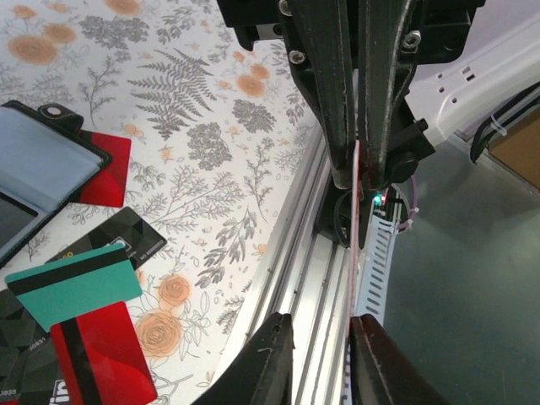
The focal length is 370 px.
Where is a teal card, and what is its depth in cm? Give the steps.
Pixel: (75, 283)
Endpoints: (63, 259), (83, 313)
Span in the image = sqrt((83 - 63)**2 + (313 - 259)**2) = 58 px
Real span ~ 4.9 cm
Depth = focal length * real span / span in the image = 370 * 4.9 / 58 = 31.3 cm
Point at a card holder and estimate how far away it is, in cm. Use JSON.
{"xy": [6, 190], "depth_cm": 30.3}
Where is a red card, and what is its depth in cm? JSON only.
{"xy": [108, 173], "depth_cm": 36.0}
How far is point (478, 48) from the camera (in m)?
0.382
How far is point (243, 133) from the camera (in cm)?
47.6
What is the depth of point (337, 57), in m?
0.095
